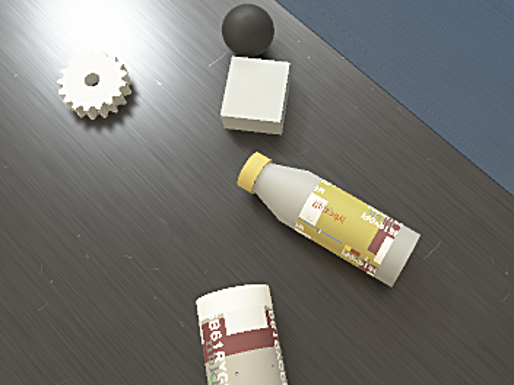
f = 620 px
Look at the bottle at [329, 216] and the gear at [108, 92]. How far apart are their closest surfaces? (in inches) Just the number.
5.1
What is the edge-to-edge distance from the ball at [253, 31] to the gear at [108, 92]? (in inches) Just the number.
3.4
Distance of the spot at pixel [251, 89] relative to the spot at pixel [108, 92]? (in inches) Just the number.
4.7
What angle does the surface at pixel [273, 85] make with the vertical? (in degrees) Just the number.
90
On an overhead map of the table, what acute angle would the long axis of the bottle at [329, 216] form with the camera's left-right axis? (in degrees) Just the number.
33
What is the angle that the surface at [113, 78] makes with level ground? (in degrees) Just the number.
1
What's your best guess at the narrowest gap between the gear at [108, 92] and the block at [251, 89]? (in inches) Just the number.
3.4
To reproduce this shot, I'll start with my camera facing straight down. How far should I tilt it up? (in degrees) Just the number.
18
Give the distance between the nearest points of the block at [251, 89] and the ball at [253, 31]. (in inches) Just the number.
0.2
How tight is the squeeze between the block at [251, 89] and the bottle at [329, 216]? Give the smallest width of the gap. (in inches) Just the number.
1.1
